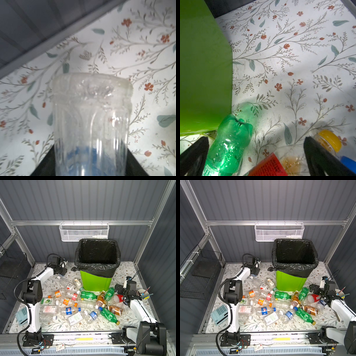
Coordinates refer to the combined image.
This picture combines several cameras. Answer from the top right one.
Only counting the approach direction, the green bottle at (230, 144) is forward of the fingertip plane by 4 cm.
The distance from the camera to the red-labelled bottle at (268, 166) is 12 cm.
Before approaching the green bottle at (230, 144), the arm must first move 4 cm left and 6 cm down.
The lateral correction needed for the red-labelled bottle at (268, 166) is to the right.
